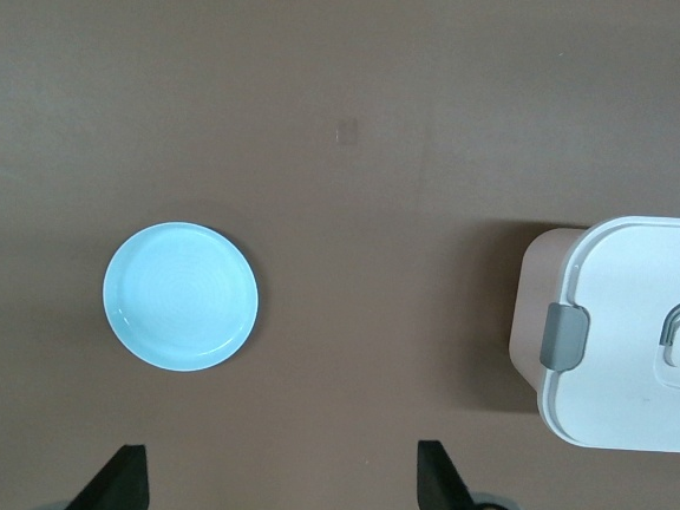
The camera is separated from the box @ (x=623, y=344) by 438 mm.
The left-right offset of the box @ (x=623, y=344) with respect to the end effector is 309 mm to the right.
